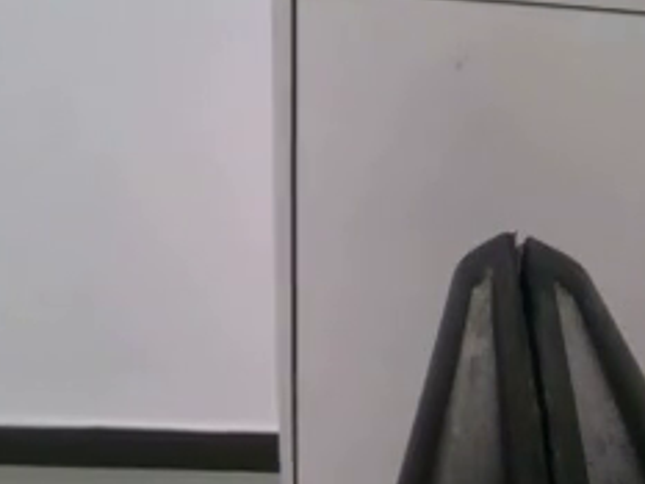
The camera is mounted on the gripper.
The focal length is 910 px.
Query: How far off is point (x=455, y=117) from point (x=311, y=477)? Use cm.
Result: 30.8
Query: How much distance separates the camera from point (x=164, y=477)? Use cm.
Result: 106.0
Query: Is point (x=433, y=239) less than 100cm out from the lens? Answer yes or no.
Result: yes
